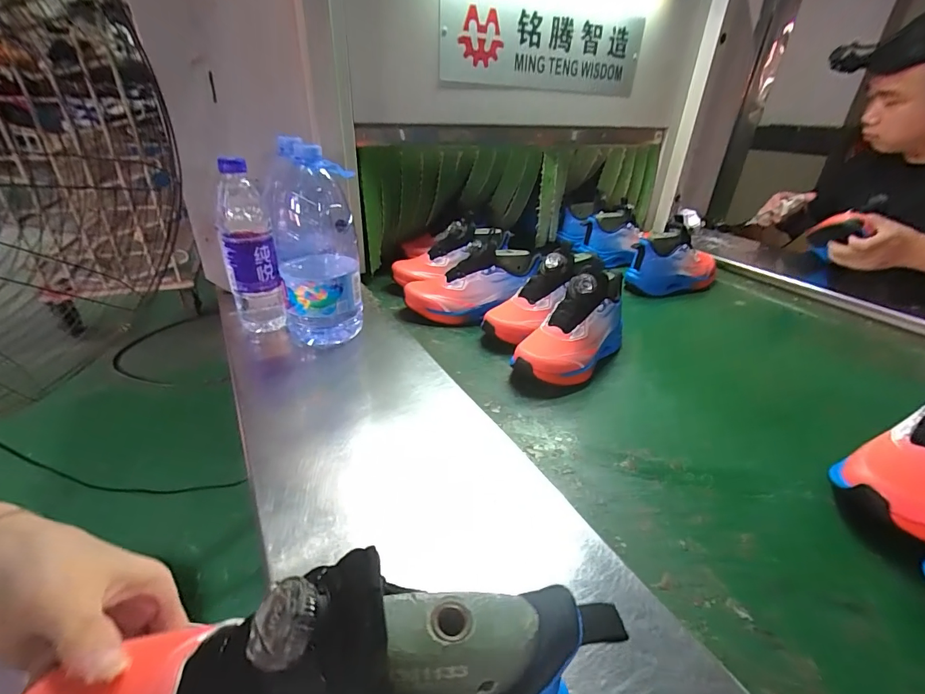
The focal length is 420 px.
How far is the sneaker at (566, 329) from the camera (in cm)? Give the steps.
Opposite edges: (619, 273), (525, 391)
Actual size across the line of sight ≈ 21.7 cm
Apparent size = sqrt((619 - 525)^2 + (391 - 273)^2) = 151 px
Depth = focal length * actual size / apparent size = 420 * 21.7 / 151 = 60.4 cm
